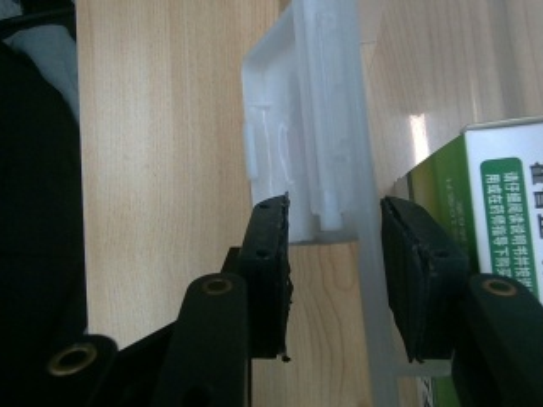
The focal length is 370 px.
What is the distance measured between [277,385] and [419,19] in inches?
7.48

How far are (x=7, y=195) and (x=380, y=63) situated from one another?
238 mm

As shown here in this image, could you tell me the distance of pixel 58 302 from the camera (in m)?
0.264

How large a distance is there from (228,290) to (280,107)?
76 millimetres

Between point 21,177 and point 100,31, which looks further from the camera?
point 21,177

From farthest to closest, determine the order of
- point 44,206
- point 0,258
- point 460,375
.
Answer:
point 44,206, point 0,258, point 460,375

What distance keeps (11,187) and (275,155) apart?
206 millimetres

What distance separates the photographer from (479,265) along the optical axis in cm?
7.0

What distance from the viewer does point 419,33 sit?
0.173 meters

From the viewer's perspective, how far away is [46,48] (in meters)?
0.311

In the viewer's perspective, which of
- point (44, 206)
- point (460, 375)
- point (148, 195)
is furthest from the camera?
point (44, 206)

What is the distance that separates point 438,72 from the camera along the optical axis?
170mm

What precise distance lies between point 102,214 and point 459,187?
0.570 feet

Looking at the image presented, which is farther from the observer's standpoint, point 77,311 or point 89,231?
point 77,311

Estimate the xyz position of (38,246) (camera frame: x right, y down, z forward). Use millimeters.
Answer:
(-153, 29, 255)

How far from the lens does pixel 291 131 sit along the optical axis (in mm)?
122

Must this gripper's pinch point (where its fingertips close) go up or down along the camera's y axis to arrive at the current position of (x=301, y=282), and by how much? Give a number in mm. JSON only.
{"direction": "down", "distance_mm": 31}

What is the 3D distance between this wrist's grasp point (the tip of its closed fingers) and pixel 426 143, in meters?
0.088

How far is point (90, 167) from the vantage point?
0.657ft

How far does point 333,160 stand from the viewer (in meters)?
0.080

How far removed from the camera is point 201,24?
19.5 centimetres

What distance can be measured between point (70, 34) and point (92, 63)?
6.04 inches

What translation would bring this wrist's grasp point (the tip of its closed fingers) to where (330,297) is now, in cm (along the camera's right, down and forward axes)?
(0.9, 3.8, 6.2)

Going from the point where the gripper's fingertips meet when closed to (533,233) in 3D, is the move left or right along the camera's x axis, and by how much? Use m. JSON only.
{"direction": "right", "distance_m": 0.036}

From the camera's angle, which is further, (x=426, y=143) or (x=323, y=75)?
(x=426, y=143)

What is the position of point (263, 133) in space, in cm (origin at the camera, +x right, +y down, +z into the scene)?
(-0.2, -2.5, 13.1)

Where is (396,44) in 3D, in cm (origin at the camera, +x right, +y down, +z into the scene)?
(6.1, -7.8, 17.5)
